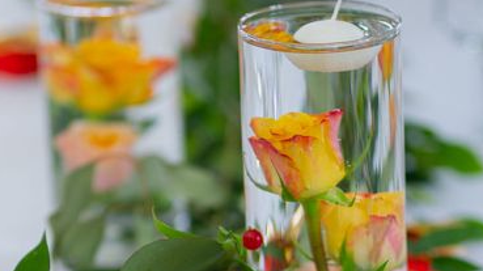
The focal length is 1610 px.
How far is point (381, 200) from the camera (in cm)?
97.1
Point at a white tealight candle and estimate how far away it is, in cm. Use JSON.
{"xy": [331, 37], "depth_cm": 95.9}
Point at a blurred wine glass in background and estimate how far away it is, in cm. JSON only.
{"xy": [482, 17], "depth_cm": 140.6}
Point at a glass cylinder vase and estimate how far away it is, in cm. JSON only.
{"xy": [326, 148], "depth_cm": 94.2}
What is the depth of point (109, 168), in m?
1.166
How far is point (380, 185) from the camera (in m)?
0.977
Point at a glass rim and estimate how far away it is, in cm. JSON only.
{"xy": [318, 46], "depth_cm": 94.8}
